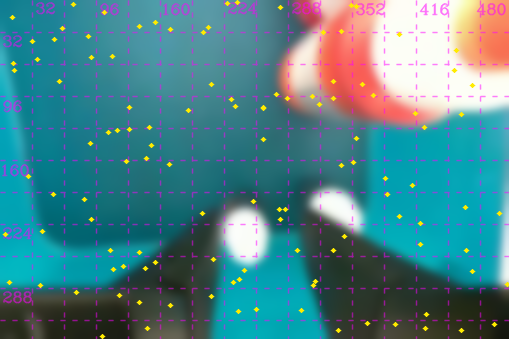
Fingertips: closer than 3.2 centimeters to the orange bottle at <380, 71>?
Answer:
no
